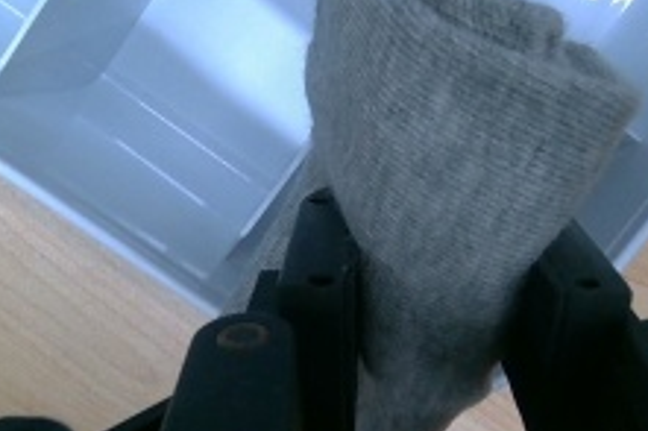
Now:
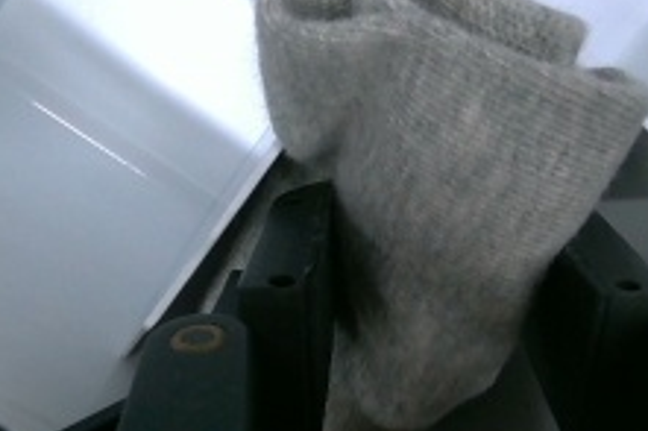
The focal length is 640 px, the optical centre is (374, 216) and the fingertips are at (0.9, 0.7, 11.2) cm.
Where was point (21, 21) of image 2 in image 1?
[140, 48]
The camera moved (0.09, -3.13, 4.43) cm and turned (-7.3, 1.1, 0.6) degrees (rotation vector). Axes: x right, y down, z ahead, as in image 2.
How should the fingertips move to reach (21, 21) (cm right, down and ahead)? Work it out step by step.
In image 1: (140, 48)
Lens distortion: small
Without the rotation = (140, 48) rotated by (7.3, -1.1, -0.6) degrees = (113, -42)
Shift in x = 113 - 21 = 92 px
Pixels from centre = 113 - 374 = -261 px
Depth = (focal length * move right - pixels from centre * move ahead) / shift = (640 * 0.09 - (-261) * 4.43) / 92 = (57.6 - (-1156.23)) / 92 = 1213.83 / 92 = 13.2 cm
Right of the camera = (x - centre x) * depth / focal length = (21 - 374) * 13.2 / 640 = -7.3 cm
Down from the camera = (y - centre y) * depth / focal length = (21 - 216) * 13.2 / 640 = -4.0 cm
Offset = (right, down, depth) - fingertips = (-7.3, -4.0, 13.2) - (0.9, 0.7, 11.2) = (-8.2, -4.7, 2.0) cm
Would closing now pinch that exact spot? no
